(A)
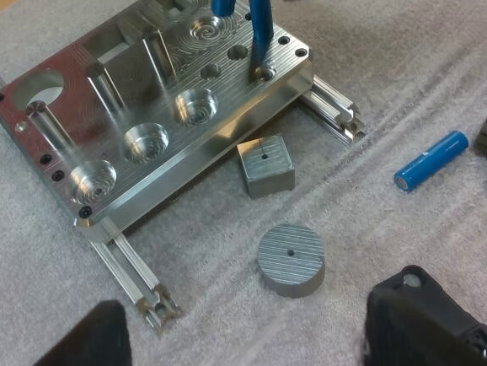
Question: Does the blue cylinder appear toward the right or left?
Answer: right

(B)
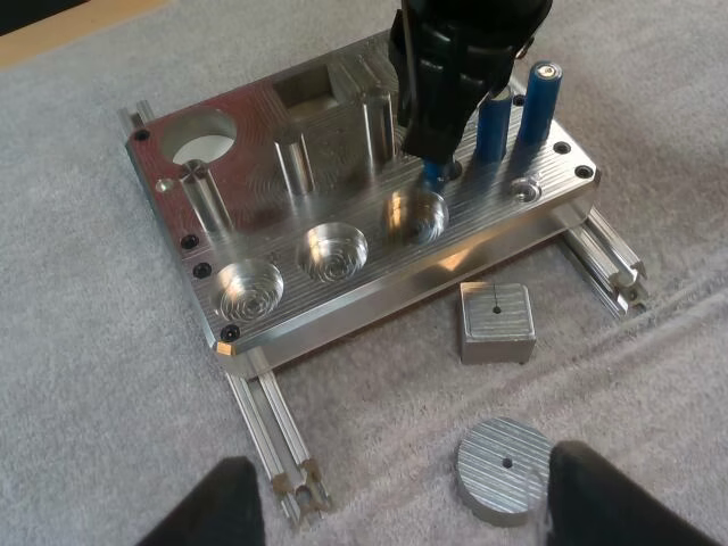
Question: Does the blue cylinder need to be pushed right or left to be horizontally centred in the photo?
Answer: left

